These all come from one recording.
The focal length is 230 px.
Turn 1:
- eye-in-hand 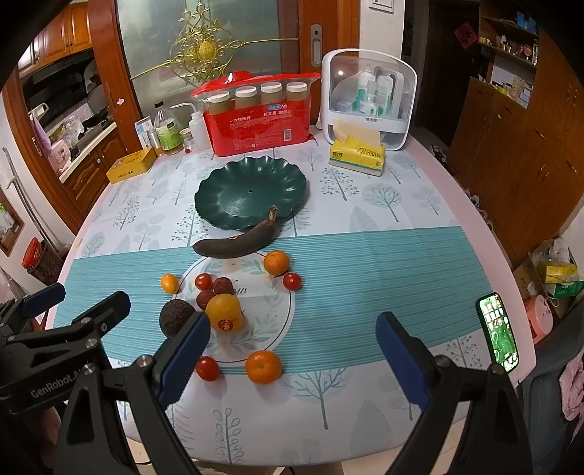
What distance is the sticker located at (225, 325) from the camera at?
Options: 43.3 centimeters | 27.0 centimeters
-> 27.0 centimeters
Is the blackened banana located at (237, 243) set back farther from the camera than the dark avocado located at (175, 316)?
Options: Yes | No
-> Yes
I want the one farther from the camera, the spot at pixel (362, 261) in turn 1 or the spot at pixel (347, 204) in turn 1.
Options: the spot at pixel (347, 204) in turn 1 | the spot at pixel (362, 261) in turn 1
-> the spot at pixel (347, 204) in turn 1
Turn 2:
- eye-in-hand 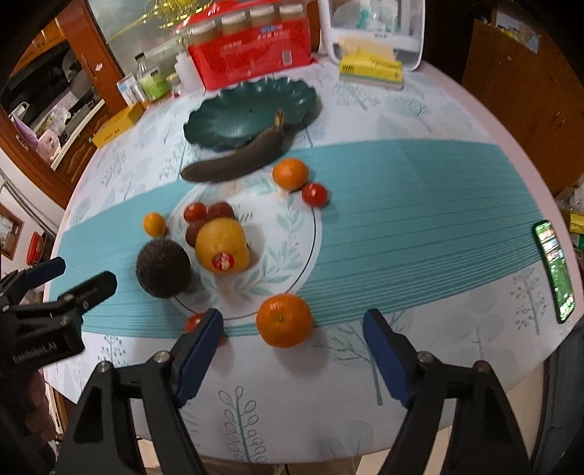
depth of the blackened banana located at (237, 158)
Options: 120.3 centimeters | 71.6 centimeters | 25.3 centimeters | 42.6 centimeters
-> 25.3 centimeters
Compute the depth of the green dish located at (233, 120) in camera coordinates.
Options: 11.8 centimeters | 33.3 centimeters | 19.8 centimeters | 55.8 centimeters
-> 33.3 centimeters
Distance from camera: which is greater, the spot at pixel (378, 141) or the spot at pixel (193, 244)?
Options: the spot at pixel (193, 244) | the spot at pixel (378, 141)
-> the spot at pixel (378, 141)
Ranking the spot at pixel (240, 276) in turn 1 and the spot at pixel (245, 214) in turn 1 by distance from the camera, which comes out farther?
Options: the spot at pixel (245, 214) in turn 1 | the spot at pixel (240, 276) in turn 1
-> the spot at pixel (245, 214) in turn 1
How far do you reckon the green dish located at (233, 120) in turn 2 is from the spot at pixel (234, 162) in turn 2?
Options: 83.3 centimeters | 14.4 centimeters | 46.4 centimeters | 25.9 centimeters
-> 14.4 centimeters
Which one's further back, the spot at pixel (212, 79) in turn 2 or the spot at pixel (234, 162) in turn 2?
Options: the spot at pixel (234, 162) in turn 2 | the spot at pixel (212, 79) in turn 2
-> the spot at pixel (212, 79) in turn 2
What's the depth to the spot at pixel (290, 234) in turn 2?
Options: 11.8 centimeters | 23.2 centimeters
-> 23.2 centimeters
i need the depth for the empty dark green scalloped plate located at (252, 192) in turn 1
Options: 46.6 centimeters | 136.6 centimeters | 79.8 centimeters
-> 46.6 centimeters
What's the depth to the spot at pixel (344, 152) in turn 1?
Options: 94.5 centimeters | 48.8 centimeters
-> 48.8 centimeters
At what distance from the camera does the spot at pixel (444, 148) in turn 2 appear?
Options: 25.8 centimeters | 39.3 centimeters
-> 25.8 centimeters
